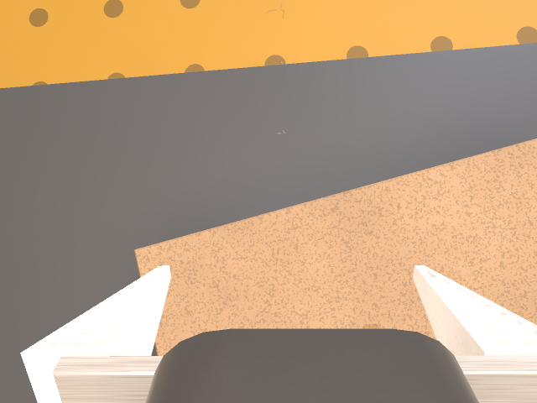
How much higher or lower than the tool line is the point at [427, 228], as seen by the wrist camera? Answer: 0.2 in up relative to the gripper axis.
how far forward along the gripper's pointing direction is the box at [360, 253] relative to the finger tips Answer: About 0.8 in.
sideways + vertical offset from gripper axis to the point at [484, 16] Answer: The move is 4.3 in to the right and 3.4 in up.
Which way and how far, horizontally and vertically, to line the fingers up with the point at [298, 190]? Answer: Move the gripper 0.3 in to the right and 0.1 in up.
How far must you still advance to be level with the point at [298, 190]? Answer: That'd be 2.8 in.
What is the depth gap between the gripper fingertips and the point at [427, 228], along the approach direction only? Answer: The point at [427, 228]: 1.0 in.
